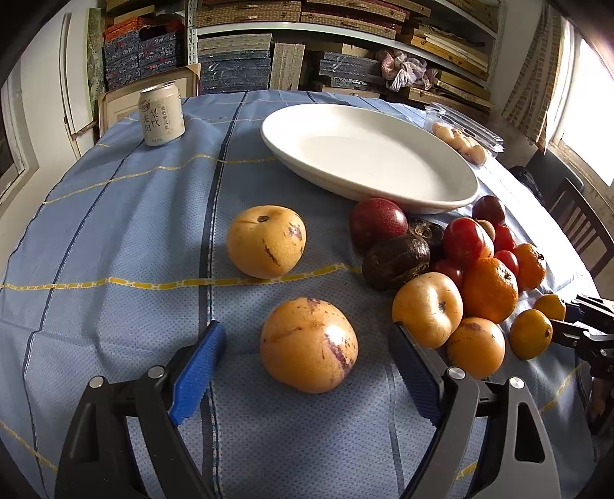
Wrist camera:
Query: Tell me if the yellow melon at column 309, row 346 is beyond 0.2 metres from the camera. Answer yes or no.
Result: no
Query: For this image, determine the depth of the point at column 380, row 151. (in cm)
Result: The point at column 380, row 151 sits about 27.0 centimetres away.
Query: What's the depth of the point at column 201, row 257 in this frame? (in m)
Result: 0.147 metres.
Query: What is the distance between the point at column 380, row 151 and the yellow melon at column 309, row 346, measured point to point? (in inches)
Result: Around 10.5 inches.
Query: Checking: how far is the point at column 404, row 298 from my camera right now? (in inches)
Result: About 4.4 inches from the camera.
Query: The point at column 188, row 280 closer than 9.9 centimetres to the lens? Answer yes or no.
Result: no
